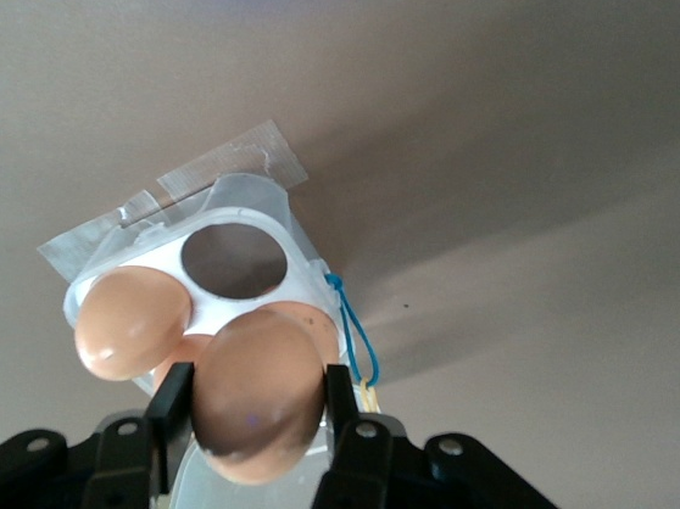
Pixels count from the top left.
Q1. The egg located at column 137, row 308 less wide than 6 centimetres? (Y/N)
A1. Y

